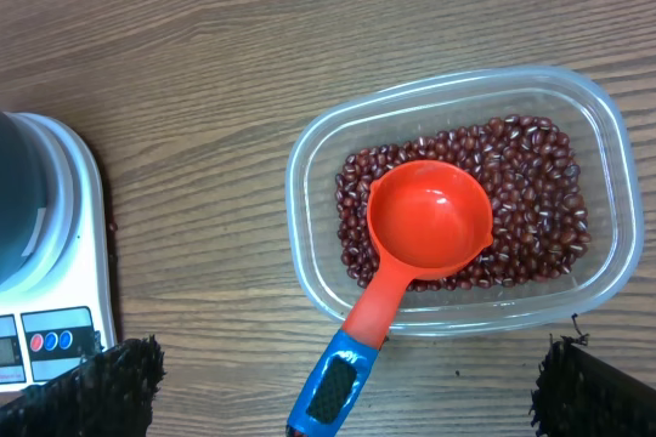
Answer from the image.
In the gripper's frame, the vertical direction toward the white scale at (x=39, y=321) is down.
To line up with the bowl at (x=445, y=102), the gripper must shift right.
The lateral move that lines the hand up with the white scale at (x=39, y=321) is 25 cm to the left.
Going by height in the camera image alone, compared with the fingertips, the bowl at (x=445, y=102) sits higher.
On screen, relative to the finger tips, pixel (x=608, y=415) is lower.
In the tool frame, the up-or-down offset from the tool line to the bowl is 4 cm up.
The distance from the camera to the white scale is 30 cm.
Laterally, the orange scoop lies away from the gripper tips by 4 cm to the right.
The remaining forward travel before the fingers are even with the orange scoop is 13 cm.
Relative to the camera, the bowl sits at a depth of 19 cm.
